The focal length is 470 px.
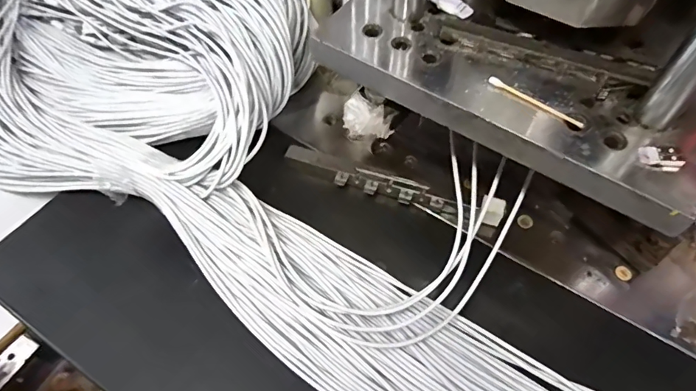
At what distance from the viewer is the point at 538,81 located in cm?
32.3

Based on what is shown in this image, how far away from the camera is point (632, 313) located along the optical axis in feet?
1.183

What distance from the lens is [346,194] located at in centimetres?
42.9

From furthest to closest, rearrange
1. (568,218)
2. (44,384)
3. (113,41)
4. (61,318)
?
(44,384)
(113,41)
(61,318)
(568,218)

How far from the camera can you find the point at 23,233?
0.418 meters

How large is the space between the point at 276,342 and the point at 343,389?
0.064 meters

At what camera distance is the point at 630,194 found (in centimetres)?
27.9

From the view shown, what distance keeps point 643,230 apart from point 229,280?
33.4cm

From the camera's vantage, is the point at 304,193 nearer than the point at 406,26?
No

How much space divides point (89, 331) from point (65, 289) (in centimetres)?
4.9

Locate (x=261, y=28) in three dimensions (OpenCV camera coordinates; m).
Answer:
(-0.072, -0.139, 0.401)

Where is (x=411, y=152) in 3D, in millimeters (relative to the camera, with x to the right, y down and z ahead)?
(63, -42, 458)

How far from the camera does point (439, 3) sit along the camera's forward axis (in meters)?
0.365

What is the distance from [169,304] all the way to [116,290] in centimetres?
5.3

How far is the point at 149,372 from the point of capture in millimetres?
483

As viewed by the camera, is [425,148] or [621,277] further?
[425,148]

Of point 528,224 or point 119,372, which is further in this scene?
point 119,372

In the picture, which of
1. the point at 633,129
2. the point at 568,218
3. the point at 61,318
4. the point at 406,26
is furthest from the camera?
the point at 61,318

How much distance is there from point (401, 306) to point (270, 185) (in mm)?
163

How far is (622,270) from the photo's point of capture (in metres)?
0.379

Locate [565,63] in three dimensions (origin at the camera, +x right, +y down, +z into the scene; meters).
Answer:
(0.152, -0.092, 0.323)

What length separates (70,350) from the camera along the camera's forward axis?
1.478 feet

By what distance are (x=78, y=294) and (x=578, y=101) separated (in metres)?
0.462
